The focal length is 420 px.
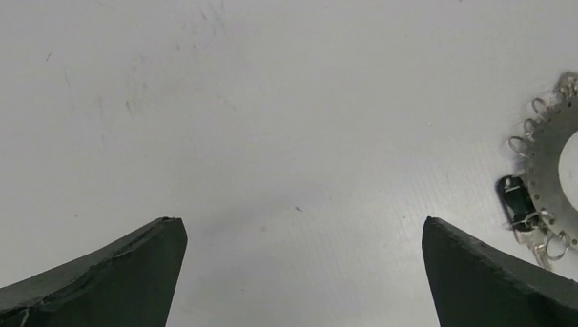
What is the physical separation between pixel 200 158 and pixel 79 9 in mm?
208

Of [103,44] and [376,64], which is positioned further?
[103,44]

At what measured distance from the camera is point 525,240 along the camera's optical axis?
1.079 feet

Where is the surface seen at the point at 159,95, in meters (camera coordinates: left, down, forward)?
(0.123, -0.064, 0.402)

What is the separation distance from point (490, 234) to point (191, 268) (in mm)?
258

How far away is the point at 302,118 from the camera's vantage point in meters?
0.376

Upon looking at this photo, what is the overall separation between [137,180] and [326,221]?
0.180 m

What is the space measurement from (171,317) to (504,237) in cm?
29.2

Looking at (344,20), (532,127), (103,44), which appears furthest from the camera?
(103,44)

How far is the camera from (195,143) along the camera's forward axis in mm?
388

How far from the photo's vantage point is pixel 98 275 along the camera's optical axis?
92mm

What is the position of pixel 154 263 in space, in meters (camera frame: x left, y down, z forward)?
(0.040, 0.030, 0.123)

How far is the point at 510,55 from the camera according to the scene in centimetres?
35.6

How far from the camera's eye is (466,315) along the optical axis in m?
0.105

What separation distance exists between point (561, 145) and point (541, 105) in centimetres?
3.8

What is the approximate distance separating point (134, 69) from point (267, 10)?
142mm

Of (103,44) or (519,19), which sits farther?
(103,44)

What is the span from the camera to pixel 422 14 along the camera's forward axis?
37.5cm

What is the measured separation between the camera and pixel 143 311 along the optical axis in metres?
0.115

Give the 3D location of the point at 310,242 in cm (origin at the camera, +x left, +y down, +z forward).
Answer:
(-1.9, 6.8, 35.6)

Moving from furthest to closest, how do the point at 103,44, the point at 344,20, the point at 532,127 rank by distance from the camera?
the point at 103,44
the point at 344,20
the point at 532,127

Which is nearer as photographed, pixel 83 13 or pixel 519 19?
pixel 519 19

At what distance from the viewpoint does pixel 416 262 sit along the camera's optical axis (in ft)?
1.113
